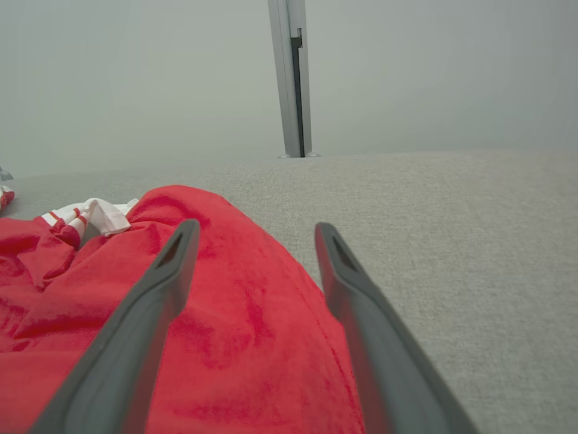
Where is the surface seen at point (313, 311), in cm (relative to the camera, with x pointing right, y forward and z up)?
(1.4, 18.2, -5.8)

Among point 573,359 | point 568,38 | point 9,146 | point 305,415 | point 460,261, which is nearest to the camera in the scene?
point 305,415

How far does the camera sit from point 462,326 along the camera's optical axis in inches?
7.15

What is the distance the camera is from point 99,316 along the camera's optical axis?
0.180 m

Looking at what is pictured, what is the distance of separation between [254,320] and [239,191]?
17.7 cm

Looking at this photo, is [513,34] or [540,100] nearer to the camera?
[513,34]

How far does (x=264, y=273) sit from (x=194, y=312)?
54 mm

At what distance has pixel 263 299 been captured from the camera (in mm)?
194

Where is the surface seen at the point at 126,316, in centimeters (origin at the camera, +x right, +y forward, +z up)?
(-3.8, 6.5, -2.3)

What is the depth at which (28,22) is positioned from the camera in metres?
0.587

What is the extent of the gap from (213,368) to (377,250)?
0.476ft

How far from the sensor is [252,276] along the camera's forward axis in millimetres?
210

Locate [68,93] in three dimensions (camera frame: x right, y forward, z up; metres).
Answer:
(-0.556, 0.678, 0.312)

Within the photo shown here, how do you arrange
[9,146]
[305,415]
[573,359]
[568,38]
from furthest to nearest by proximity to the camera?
[9,146]
[568,38]
[573,359]
[305,415]

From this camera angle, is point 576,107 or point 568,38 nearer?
point 568,38

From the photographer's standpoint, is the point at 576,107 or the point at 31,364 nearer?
the point at 31,364

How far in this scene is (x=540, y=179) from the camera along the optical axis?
307 mm

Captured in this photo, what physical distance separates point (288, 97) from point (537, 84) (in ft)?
1.508

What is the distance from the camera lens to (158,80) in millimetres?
634

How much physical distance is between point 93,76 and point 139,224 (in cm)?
61.8

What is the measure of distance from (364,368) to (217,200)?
22.6cm

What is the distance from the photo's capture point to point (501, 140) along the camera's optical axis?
2.039 feet

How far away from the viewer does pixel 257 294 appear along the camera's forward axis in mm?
198
